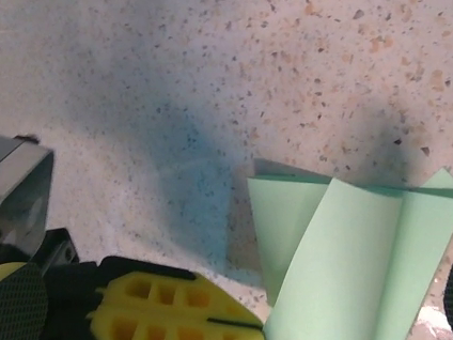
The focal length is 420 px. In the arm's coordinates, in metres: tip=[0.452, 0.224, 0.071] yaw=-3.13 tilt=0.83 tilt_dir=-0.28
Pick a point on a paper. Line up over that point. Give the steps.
Paper: pixel (352, 252)
Going straight down, the gripper lands at: (369, 210)
Offset right in the picture ≈ -0.004 m
Offset up in the picture ≈ -0.015 m
Picture right, in the arm's axes = (cos(yaw), sin(yaw)) = (cos(-3.13), sin(-3.13)) = (-1.000, -0.012)
Picture up, in the arm's axes = (-sin(yaw), cos(yaw)) = (0.012, -1.000)
Move = offset right * picture right + offset up * picture up = -0.004 * (-1.000, -0.012) + (-0.015) * (0.012, -1.000) = (0.004, 0.015) m
New position = tip + move = (0.452, 0.224) + (0.004, 0.015) = (0.456, 0.239) m
Length of the move = sqrt(0.004^2 + 0.015^2) = 0.016 m
Already lined up (within 0.02 m)? 0.016 < 0.02, so yes
